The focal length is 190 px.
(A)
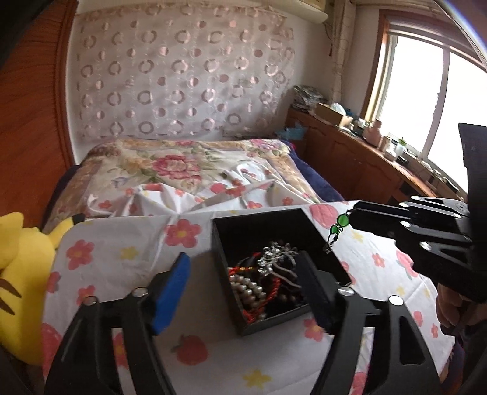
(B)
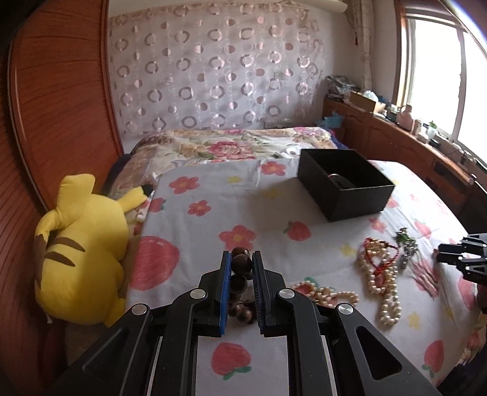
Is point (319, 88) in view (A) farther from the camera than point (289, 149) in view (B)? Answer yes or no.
Yes.
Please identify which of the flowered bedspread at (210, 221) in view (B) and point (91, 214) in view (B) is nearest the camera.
flowered bedspread at (210, 221) in view (B)
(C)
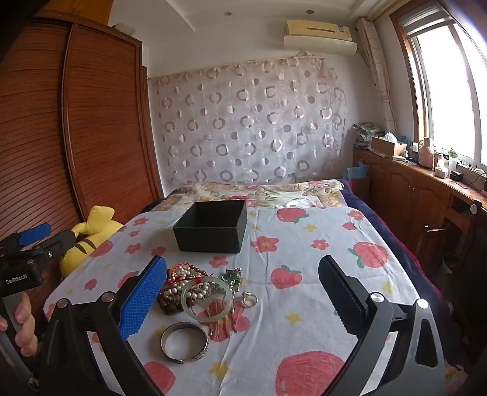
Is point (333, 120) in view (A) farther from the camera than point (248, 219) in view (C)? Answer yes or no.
Yes.
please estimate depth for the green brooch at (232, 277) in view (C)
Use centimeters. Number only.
28.3
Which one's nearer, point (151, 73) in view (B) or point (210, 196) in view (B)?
point (210, 196) in view (B)
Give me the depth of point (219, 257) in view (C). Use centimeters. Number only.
34.4
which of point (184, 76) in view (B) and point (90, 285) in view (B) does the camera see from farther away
point (184, 76) in view (B)
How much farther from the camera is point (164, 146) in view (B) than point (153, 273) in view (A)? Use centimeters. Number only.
86.0
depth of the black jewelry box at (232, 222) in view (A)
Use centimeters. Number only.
22.5
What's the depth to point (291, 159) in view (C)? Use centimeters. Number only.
213.4
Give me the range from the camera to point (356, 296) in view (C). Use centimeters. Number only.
6.2
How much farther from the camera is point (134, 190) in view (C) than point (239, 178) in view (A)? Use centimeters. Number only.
25.9
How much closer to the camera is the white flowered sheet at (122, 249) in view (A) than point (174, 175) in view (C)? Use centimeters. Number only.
214.4
